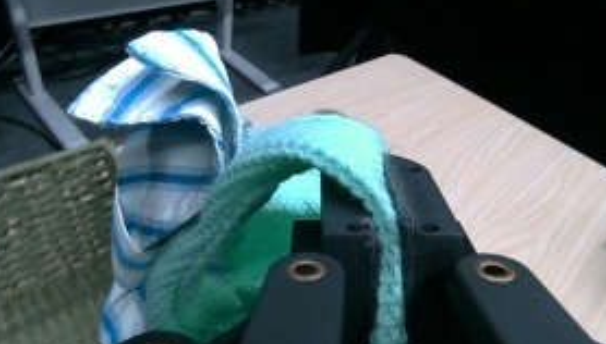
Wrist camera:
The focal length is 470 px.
Estimate the true distance between the spot at (384,120) and the spot at (14,157). No need to be exact.
=> Roughly 128 cm.
how much deeper in the frame is the spot at (14,157) than the spot at (434,338)
No need to be exact.
=> Roughly 138 cm.
Looking at this photo, what's the depth of the spot at (384,120)? No need to be exact.
=> Roughly 62 cm.
